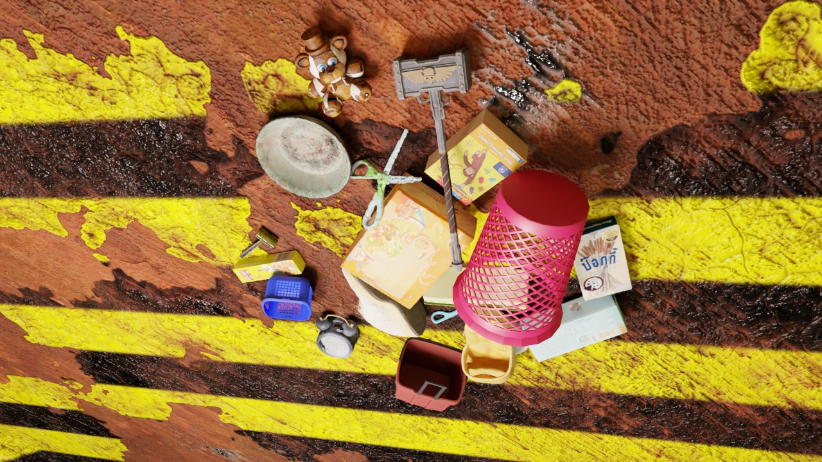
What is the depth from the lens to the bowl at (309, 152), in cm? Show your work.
Edges: (256, 156), (348, 156)
Physical span across the line of sight: about 14.7 cm
Span in the image = 348 - 256 = 92 px
Focal length: about 590 px
Depth = focal length * physical span / span in the image = 590 * 14.7 / 92 = 94.3 cm
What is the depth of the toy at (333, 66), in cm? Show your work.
Edges: (302, 34), (341, 111)
Physical span across the line of sight: about 11.9 cm
Span in the image = sqrt((341 - 302)^2 + (111 - 34)^2) = 86 px
Depth = focal length * physical span / span in the image = 590 * 11.9 / 86 = 81.6 cm
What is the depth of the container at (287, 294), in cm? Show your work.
Edges: (262, 300), (311, 300)
Physical span across the line of sight: about 9.7 cm
Span in the image = 311 - 262 = 49 px
Depth = focal length * physical span / span in the image = 590 * 9.7 / 49 = 116.8 cm
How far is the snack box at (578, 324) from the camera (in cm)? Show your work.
Edges: (528, 347), (622, 315)
Physical span across the line of sight: about 17.7 cm
Span in the image = sqrt((622 - 528)^2 + (347 - 315)^2) = 99 px
Depth = focal length * physical span / span in the image = 590 * 17.7 / 99 = 105.5 cm
